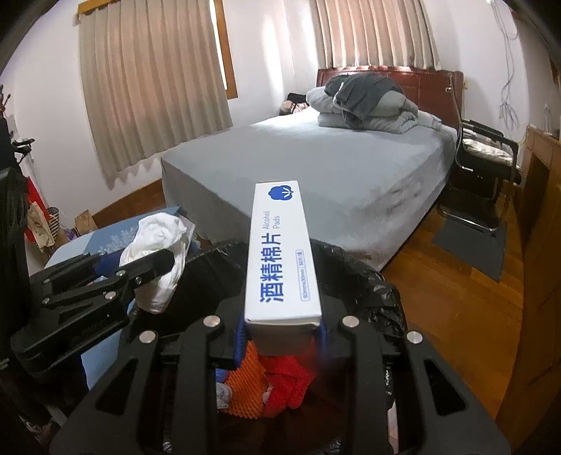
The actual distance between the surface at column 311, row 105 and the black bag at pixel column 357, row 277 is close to 157 centimetres.
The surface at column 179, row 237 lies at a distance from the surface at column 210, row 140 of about 156 centimetres.
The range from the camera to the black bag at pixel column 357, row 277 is 24 centimetres.
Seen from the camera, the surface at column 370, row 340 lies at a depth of 7 centimetres.
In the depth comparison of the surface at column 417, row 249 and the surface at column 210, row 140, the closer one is the surface at column 417, row 249.
